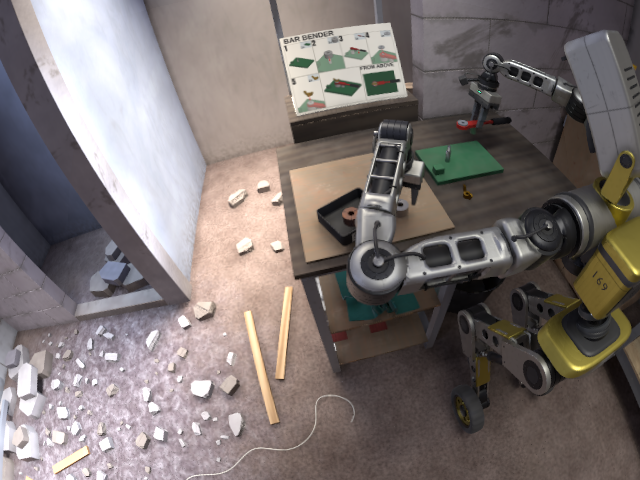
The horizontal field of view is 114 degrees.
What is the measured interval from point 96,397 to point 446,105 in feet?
7.379

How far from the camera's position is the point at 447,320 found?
1424 mm

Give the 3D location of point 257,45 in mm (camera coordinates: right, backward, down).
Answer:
(-451, -1995, -1402)

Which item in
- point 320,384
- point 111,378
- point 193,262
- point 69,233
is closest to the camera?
point 320,384

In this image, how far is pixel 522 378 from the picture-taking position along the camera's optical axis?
26.06 inches

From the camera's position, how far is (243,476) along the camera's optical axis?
1.067 meters

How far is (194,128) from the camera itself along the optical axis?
2.377m

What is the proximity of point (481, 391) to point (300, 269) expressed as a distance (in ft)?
2.879

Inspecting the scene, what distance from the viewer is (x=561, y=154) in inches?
49.24

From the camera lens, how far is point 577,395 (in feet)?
3.344

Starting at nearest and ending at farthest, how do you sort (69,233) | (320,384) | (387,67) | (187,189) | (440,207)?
(440,207)
(387,67)
(320,384)
(187,189)
(69,233)

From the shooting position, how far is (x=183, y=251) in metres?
1.820

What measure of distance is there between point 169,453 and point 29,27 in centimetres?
180.9

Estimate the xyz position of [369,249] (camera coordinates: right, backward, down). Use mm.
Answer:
(71, -455, 14)

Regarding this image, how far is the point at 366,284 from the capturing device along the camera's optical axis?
43.7cm

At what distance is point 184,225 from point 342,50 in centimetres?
143.1

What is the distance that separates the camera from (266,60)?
2094 millimetres

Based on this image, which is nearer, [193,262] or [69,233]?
[193,262]

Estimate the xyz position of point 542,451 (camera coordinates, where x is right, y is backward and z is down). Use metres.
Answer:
(0.937, -0.913, 0.890)

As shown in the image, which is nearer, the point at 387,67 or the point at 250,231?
the point at 387,67

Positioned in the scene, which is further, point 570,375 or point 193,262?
point 193,262

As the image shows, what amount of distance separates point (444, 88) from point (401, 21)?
57.33 inches

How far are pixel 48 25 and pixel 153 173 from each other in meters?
0.999
